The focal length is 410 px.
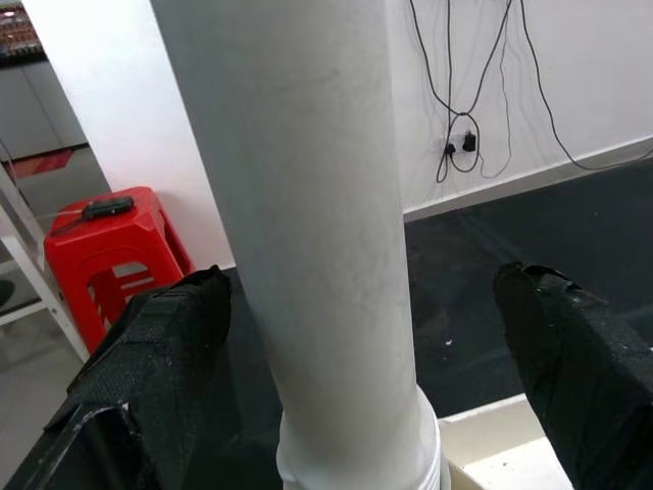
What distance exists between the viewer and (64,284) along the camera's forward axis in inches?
39.16

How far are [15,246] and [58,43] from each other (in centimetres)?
50.4

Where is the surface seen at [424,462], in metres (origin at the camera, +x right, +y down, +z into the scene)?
(0.026, 0.058, 0.109)

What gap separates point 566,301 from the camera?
7.6 centimetres

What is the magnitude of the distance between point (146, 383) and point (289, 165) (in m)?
0.040

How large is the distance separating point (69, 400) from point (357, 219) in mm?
51

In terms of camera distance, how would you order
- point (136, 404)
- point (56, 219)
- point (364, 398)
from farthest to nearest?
point (56, 219) > point (364, 398) > point (136, 404)

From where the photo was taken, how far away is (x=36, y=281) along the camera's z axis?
1073 millimetres

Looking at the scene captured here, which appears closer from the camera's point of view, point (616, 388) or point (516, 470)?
point (616, 388)

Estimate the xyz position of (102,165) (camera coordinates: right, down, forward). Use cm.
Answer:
(-61.5, -20.7, 113.2)

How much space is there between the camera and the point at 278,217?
67mm

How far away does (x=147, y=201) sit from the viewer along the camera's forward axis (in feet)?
3.460

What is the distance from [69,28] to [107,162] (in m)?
0.328

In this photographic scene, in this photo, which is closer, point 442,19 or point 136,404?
point 136,404

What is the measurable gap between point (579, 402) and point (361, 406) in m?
0.041

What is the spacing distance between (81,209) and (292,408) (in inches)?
45.78

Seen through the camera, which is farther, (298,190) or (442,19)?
(442,19)

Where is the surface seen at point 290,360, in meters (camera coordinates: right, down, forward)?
(-0.007, 0.024, 0.084)

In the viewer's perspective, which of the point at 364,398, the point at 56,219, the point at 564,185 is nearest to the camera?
the point at 364,398

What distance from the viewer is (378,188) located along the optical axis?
0.226 feet

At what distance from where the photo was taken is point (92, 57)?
1006mm

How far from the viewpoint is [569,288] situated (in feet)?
0.263

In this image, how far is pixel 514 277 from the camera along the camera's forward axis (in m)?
0.090
